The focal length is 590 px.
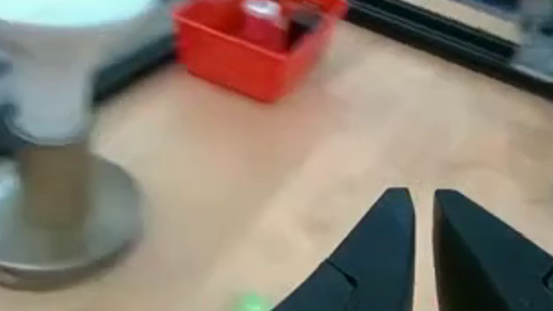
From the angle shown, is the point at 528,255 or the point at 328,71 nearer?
the point at 528,255

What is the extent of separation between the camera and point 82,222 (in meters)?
0.36

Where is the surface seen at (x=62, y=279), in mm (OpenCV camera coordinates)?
(-112, 65, 343)

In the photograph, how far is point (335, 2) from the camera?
1.864 ft

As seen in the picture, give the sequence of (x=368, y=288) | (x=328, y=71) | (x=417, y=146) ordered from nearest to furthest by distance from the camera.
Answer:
(x=368, y=288), (x=417, y=146), (x=328, y=71)

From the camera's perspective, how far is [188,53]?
510 mm

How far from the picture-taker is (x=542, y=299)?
6.3cm

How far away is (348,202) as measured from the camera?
0.43 meters

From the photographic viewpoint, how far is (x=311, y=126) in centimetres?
49.9

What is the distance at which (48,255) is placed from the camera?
1.121ft

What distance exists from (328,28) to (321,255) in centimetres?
24.7

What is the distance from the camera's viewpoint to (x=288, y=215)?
41.3 centimetres

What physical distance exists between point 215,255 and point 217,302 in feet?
0.11

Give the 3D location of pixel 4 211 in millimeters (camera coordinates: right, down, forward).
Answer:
(-149, 30, 357)

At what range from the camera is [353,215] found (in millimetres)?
422

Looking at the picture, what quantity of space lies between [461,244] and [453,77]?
0.55m

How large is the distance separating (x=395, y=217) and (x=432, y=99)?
1.625 ft

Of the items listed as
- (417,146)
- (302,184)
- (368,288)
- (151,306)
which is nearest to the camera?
(368,288)

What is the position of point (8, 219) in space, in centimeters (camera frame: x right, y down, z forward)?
(-14.6, 3.4, 35.5)

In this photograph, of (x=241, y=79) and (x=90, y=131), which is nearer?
(x=90, y=131)

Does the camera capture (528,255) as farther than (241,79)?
No

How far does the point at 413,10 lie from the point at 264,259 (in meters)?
0.42

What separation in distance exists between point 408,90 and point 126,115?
0.864 feet
